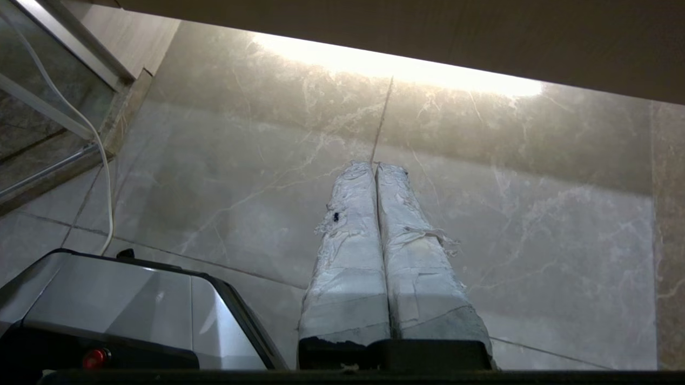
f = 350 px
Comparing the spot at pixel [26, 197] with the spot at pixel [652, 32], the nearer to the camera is the spot at pixel [652, 32].
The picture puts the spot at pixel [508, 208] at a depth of 70.9 centimeters.
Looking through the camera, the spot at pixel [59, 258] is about 47.5 centimeters away.
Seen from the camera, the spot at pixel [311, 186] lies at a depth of 75.3 centimeters.
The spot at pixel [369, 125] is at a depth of 79.4 centimeters.
